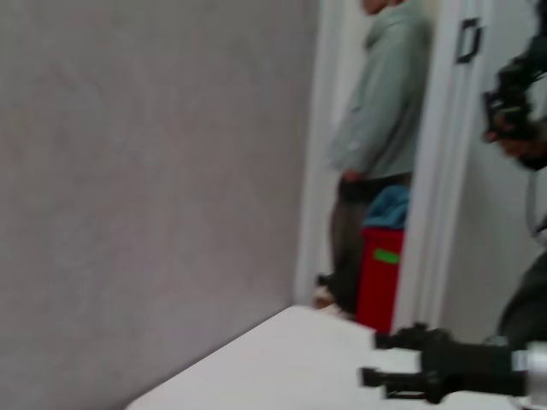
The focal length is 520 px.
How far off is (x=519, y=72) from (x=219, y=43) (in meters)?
0.728

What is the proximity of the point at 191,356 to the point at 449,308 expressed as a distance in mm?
1542

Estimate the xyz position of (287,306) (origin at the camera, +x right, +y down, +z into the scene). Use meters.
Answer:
(0.041, 0.204, 1.071)

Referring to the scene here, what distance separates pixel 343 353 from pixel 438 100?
1.359m

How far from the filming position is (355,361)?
87.5 cm

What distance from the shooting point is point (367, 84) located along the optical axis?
255.2 cm

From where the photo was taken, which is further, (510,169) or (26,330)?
(510,169)

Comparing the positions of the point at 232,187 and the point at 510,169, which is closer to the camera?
the point at 232,187

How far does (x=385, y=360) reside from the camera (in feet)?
2.892

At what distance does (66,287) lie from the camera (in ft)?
2.003

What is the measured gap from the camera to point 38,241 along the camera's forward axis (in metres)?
0.570

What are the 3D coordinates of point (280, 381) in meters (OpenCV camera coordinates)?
(0.020, 0.269, 0.807)

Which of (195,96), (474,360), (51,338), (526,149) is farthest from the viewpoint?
(526,149)

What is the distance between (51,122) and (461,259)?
182.8cm

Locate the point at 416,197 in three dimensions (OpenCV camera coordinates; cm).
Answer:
(58.6, -3.8, 205.7)

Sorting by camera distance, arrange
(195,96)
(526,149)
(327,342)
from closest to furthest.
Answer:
1. (195,96)
2. (327,342)
3. (526,149)

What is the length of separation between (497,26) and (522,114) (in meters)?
0.880

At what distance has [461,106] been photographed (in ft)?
6.373

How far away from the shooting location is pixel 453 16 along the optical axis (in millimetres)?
1917

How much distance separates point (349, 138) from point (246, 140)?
73.11 inches

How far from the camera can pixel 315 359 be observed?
0.879 meters

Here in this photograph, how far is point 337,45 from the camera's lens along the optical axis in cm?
100.4

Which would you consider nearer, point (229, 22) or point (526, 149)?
point (229, 22)
